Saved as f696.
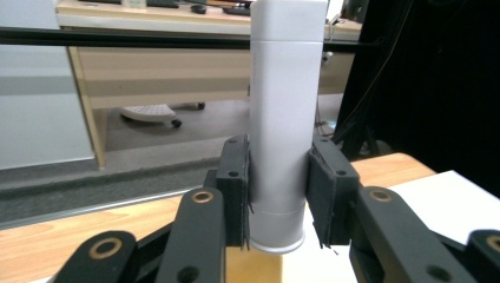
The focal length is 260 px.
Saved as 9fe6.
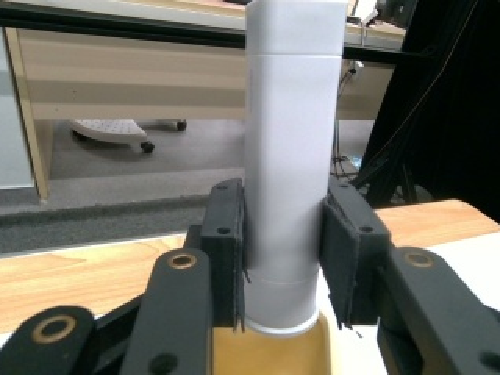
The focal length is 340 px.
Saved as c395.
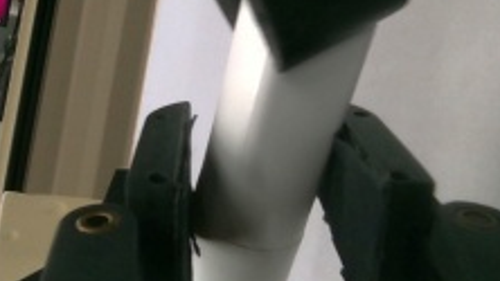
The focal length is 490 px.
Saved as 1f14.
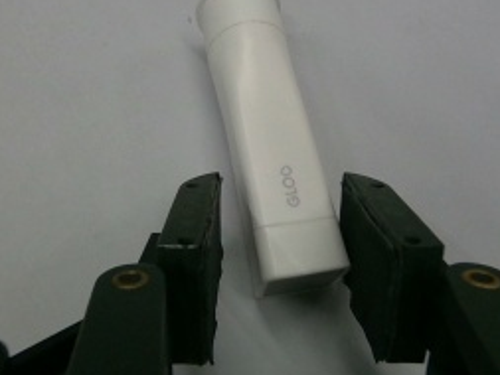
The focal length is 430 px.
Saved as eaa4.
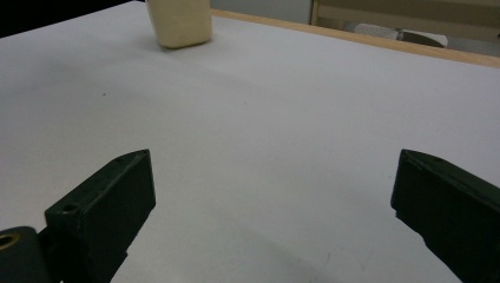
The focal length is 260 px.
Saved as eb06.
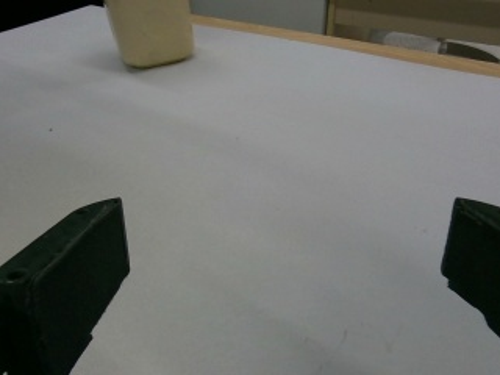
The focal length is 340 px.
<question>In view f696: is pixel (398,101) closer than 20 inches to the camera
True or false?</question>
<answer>False.</answer>
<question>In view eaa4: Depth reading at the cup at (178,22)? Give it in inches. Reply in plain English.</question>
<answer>13.7 inches from the camera.</answer>
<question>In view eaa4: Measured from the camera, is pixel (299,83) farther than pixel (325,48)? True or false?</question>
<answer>False.</answer>
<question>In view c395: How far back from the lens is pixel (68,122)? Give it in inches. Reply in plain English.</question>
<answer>That's 54.8 inches.</answer>
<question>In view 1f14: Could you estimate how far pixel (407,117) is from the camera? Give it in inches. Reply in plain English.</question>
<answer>Pixel (407,117) sits about 5.3 inches away.</answer>
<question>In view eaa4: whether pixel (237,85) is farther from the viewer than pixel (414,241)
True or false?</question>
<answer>True.</answer>
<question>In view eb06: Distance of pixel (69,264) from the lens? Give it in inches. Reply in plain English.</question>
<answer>It's about 2.7 inches away.</answer>
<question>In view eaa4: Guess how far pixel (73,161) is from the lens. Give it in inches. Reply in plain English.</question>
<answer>Around 8.3 inches.</answer>
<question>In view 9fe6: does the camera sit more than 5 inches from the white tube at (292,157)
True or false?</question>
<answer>False.</answer>
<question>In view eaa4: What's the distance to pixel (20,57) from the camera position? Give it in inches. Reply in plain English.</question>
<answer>15.0 inches.</answer>
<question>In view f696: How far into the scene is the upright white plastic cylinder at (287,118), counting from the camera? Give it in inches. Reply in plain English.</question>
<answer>Somewhere near 3.4 inches.</answer>
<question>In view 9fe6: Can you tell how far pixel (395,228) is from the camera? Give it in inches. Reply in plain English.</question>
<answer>Looks like 18.1 inches.</answer>
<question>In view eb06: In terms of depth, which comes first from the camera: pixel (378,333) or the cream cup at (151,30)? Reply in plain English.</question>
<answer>Pixel (378,333), by the look of it.</answer>
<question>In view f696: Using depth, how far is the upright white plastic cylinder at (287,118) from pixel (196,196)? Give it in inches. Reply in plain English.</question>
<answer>They're about 1.5 inches apart.</answer>
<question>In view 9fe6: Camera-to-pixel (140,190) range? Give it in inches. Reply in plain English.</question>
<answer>Roughly 55.3 inches.</answer>
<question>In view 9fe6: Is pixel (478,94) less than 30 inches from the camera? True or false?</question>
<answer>False.</answer>
